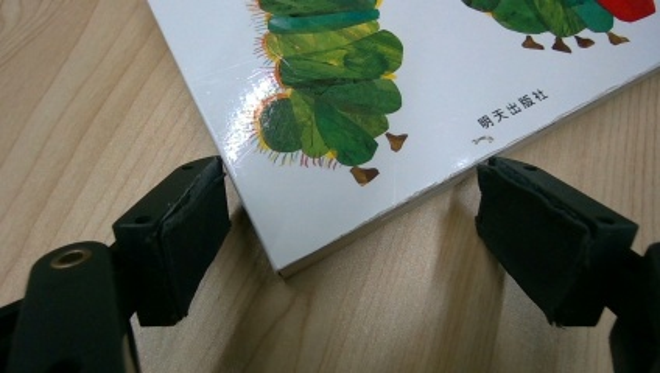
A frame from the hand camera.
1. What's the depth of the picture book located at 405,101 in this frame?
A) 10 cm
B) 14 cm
A) 10 cm
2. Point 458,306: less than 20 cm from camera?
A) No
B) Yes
B) Yes
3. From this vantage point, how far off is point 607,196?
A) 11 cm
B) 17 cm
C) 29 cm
A) 11 cm
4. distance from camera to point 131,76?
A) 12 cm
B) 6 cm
A) 12 cm
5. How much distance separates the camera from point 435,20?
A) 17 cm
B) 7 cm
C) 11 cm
C) 11 cm
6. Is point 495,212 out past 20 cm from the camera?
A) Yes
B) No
B) No
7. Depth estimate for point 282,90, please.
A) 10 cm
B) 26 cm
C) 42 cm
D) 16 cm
A) 10 cm
